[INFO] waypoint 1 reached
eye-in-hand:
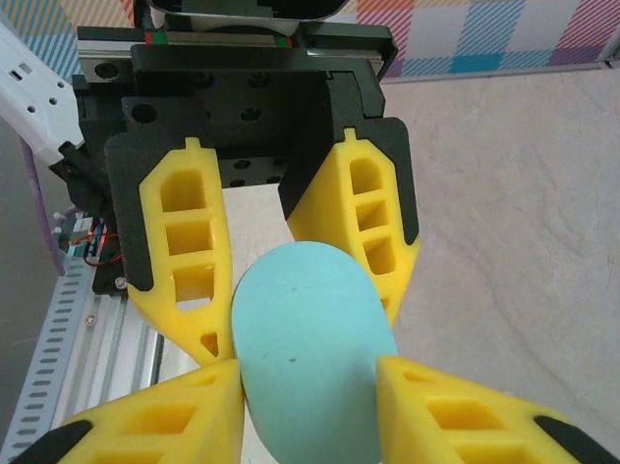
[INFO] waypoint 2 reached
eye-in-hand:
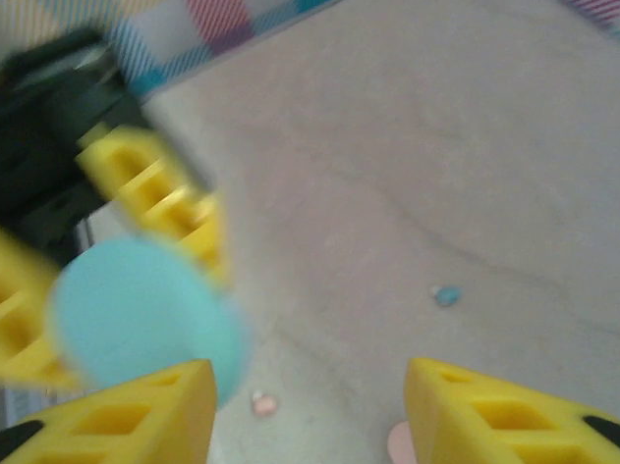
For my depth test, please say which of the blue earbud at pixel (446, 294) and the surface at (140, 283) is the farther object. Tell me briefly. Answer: The blue earbud at pixel (446, 294) is further.
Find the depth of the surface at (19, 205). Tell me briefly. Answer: Looks like 141mm.
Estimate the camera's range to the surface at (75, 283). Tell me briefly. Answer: Roughly 105mm.
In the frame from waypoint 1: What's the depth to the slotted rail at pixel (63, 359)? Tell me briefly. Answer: Close to 389mm.
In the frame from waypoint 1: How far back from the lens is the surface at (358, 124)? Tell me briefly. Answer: That's 113mm.
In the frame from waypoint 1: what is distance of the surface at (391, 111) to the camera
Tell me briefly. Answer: It's about 577mm away.
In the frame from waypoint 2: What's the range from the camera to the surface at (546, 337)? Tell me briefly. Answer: 356mm from the camera.
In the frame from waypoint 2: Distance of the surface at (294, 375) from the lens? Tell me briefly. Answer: The surface at (294, 375) sits about 380mm away.
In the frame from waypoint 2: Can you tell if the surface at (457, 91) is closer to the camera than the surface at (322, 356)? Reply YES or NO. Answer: NO
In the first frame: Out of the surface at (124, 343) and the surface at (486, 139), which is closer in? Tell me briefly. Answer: The surface at (124, 343), by the look of it.
